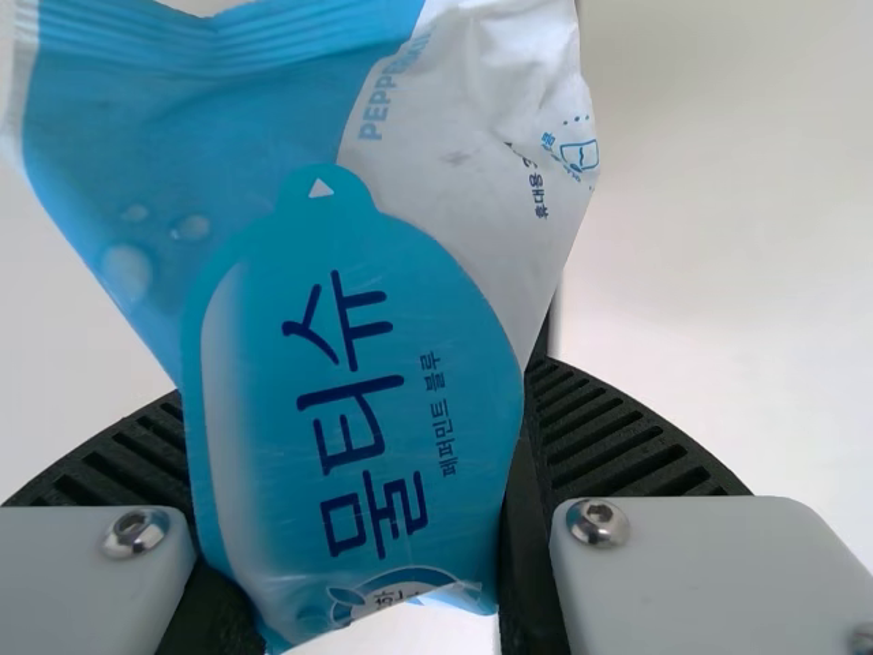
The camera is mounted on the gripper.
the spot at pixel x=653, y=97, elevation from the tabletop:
0.0 centimetres.
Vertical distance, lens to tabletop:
21.0 centimetres.
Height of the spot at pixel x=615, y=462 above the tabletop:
13.4 centimetres.
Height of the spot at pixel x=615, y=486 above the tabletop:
13.8 centimetres.
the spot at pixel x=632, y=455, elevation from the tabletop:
13.2 centimetres.
